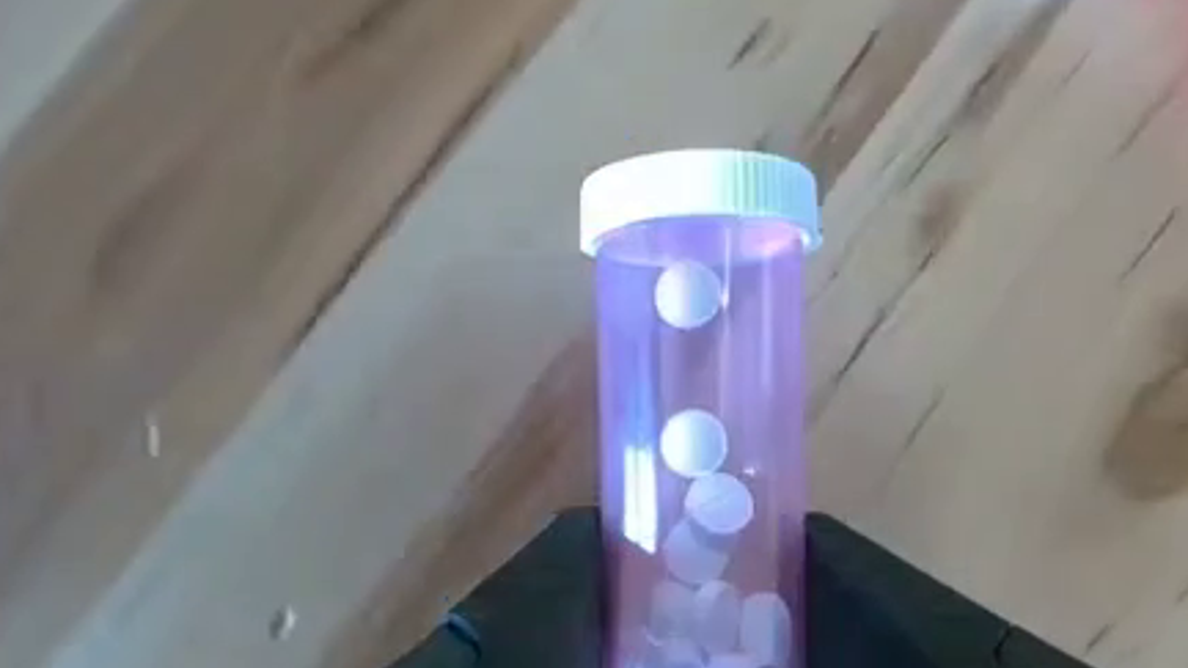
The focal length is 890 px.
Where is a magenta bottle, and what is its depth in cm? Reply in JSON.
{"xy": [699, 215], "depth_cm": 9.3}
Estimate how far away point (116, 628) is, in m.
0.112
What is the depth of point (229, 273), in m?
0.115
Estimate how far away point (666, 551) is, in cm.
9.1
